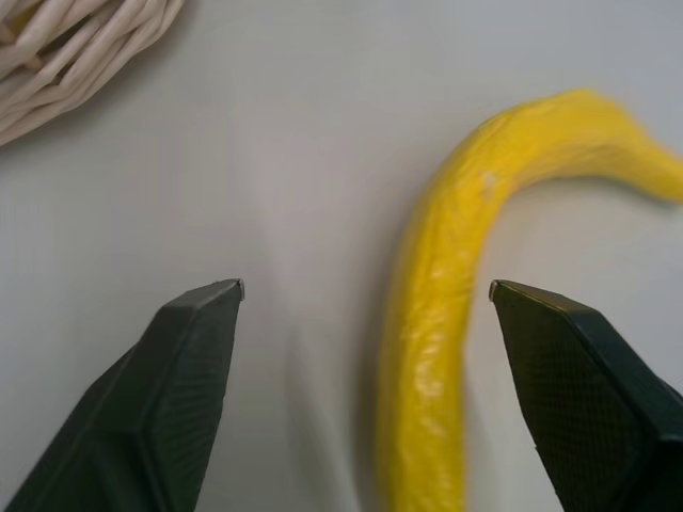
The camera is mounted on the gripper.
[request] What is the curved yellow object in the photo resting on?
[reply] It is resting on a plain, pale grey-white surface.
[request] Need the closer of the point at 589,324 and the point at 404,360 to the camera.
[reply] The point at 589,324
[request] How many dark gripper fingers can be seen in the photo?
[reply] Two fingers
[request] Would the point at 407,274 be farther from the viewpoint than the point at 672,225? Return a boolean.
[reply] False
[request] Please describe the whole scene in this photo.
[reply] A curved yellow object that looks like a banana lies on a plain pale surface, running from the bottom edge towards the right. Part of a light woven basket shows in the top left corner. Two dark gripper fingers reach in from the lower left and lower right.
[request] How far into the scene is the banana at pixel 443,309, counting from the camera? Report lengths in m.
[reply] 0.10m
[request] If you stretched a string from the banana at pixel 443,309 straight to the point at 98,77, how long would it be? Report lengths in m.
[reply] 0.11m
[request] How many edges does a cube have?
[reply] Twelve edges
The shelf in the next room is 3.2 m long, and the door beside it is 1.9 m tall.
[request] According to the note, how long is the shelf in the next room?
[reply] The shelf in the next room is 3.2 m long.
